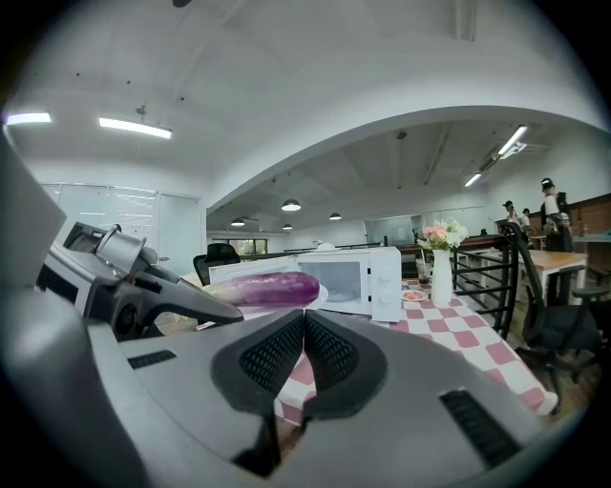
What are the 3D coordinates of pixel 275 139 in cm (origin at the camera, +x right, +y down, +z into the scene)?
(-45.3, -145.3, 177.0)

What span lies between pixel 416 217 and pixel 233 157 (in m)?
6.337

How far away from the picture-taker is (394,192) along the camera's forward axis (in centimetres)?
497.7

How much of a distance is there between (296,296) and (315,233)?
6159mm

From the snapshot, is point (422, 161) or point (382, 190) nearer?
point (422, 161)

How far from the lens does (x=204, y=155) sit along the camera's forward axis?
9.043 ft

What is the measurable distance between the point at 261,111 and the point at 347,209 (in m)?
4.687

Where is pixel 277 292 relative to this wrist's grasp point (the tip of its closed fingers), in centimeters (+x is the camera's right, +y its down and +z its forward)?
(-2.4, -0.2, 3.4)

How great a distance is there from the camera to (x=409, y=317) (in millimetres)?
420

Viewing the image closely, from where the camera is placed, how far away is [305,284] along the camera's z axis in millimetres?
149

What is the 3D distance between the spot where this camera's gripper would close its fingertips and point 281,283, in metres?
0.044

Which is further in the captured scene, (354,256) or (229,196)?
(229,196)

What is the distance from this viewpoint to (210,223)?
193.08 inches

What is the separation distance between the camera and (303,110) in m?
1.508

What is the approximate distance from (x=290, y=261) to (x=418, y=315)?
1.824ft

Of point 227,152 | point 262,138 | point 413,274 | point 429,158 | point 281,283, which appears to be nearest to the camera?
point 281,283

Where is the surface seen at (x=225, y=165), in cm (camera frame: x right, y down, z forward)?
(-173.0, -162.9, 261.3)

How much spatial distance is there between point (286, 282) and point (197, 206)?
372.5 cm

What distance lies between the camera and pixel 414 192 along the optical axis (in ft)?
15.246

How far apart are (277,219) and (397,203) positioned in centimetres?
515.8

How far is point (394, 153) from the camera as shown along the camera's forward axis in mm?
3126

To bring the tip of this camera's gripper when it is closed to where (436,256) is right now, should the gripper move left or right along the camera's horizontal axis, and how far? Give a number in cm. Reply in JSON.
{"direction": "right", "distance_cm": 56.6}

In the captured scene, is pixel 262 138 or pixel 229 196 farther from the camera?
pixel 229 196

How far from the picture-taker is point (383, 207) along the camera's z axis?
5204mm

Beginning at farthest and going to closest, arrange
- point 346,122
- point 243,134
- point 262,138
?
point 243,134 > point 262,138 > point 346,122

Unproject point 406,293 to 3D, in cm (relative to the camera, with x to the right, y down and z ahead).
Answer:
(52.2, 27.2, 65.3)

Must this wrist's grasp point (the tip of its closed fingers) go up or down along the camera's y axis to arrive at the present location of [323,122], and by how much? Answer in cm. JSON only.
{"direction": "up", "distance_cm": 140.6}
